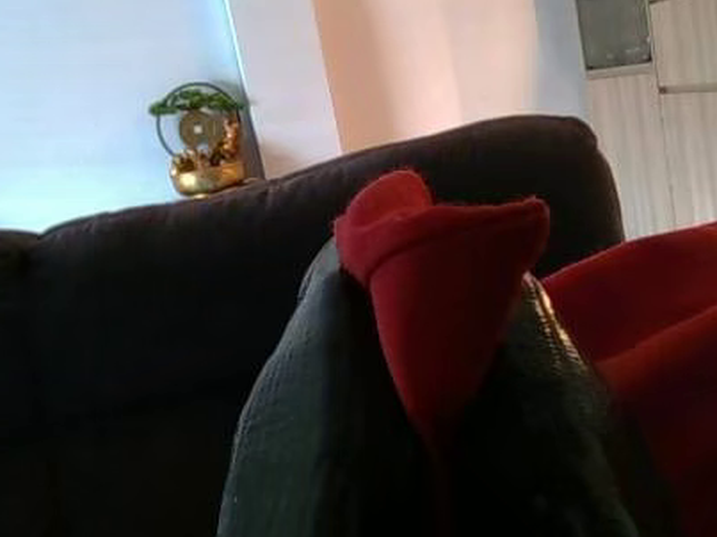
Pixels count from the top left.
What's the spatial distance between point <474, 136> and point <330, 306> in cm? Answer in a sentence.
The distance of point <474, 136> from point <330, 306> is about 77.8 centimetres.
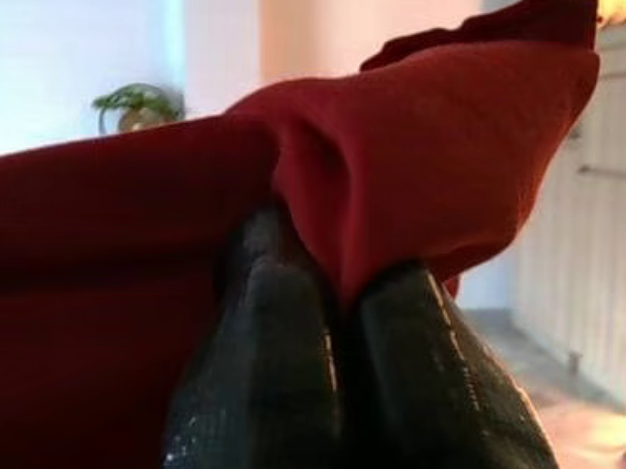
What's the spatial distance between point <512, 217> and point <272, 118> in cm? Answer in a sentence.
The distance of point <512, 217> from point <272, 118> is about 3.5 centimetres.
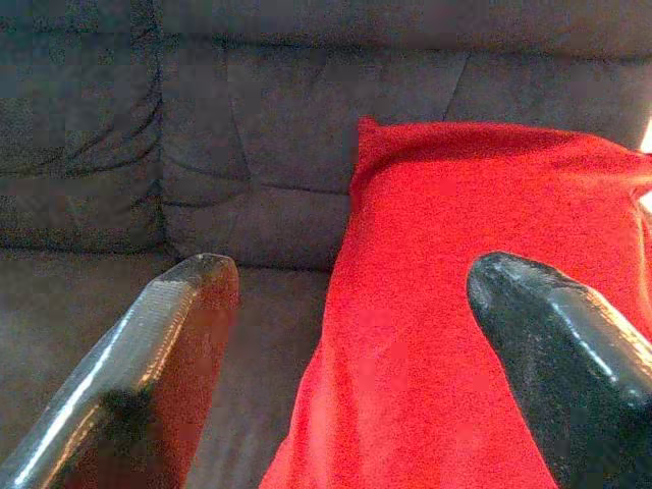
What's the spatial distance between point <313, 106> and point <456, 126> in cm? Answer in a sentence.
The distance of point <313, 106> from point <456, 126> is about 17.5 centimetres.
